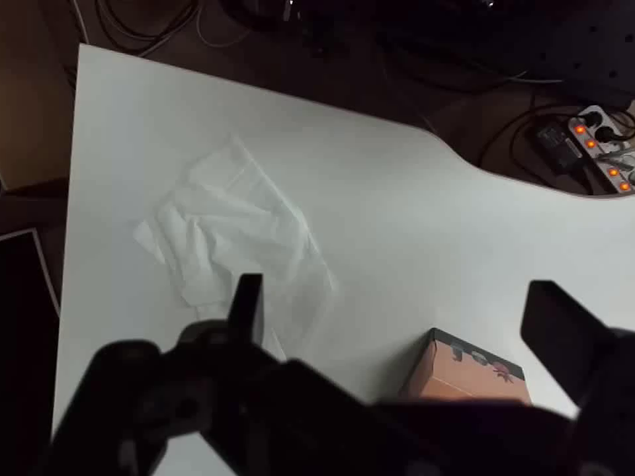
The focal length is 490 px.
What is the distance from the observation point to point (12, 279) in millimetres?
1398

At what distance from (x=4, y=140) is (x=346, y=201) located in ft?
2.81

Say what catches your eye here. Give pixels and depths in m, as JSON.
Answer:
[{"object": "power strip", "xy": [616, 163], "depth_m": 1.099}, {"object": "box", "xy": [467, 379], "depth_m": 0.517}, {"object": "table", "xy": [408, 199], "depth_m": 0.581}]

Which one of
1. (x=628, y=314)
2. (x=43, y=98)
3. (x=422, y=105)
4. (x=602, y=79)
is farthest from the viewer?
(x=422, y=105)

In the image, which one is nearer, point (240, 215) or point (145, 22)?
point (240, 215)

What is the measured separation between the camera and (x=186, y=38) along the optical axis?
1.48 m

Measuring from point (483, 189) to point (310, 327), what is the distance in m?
0.28

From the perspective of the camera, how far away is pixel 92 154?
67.4 centimetres

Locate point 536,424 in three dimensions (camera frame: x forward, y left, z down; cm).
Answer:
(9.2, -4.1, 3.5)

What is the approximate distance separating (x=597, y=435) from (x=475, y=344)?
55.5 cm

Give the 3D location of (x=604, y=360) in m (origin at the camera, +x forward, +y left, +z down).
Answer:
(0.105, -0.061, 0.026)

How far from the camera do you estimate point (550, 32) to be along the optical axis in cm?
63.2

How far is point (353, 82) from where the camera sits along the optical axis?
54.62 inches

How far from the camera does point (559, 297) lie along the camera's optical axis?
14.3 cm

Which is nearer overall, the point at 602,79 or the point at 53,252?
the point at 602,79

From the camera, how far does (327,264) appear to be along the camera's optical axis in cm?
62.5

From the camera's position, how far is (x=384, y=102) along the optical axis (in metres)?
1.37

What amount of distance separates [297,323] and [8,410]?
112.0 cm
